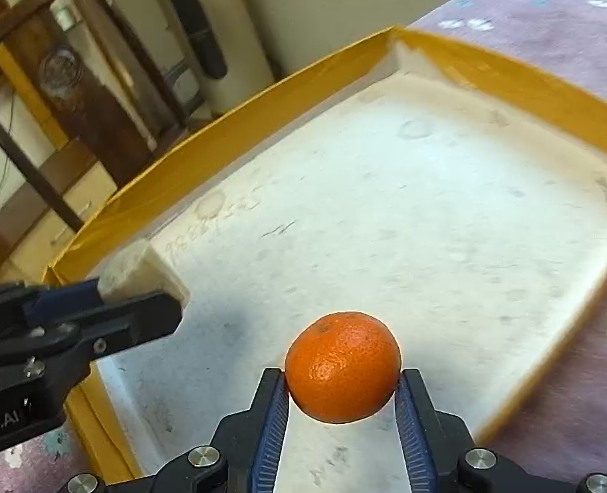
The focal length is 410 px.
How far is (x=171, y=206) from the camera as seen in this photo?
26.3 centimetres

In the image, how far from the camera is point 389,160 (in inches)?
9.77

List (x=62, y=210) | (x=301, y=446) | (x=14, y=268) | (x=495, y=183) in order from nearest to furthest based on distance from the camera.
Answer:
(x=301, y=446) < (x=495, y=183) < (x=62, y=210) < (x=14, y=268)

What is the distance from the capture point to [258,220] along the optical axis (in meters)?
0.245

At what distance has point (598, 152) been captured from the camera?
0.202 m

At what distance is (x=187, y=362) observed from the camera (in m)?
0.198

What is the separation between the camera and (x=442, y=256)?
0.196 metres

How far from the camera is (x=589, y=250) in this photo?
0.172 metres

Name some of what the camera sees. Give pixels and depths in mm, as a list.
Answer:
- orange mandarin [344,367]: 104 mm
- chunk [134,274]: 148 mm

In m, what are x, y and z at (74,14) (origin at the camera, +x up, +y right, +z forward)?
(1.011, -1.001, 1.353)

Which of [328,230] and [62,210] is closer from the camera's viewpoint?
[328,230]

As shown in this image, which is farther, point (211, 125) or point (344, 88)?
point (344, 88)

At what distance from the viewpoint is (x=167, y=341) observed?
209 mm

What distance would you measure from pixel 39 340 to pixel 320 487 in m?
0.119

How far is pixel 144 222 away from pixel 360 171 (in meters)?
0.143

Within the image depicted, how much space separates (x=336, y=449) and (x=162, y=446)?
85 millimetres

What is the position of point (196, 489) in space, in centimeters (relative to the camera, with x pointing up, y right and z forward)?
(-4.6, -2.2, 6.7)

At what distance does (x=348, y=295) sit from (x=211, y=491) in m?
0.136
